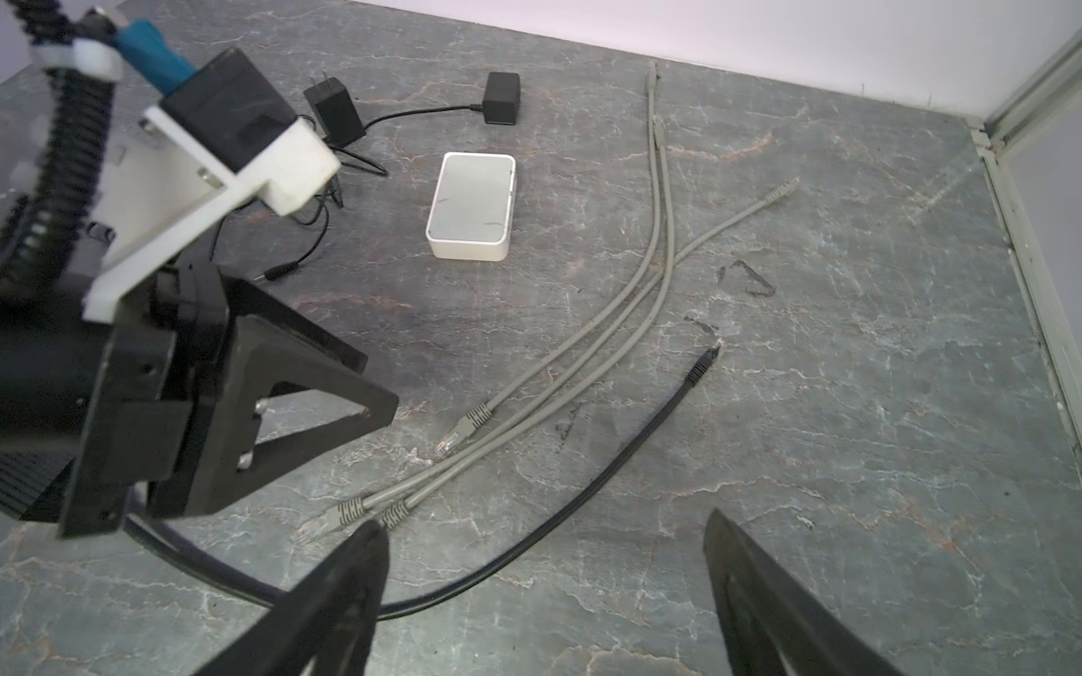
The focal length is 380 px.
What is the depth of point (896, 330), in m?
0.313
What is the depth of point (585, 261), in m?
0.340
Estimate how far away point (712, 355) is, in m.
0.289
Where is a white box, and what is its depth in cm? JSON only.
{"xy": [468, 231], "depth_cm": 32.6}
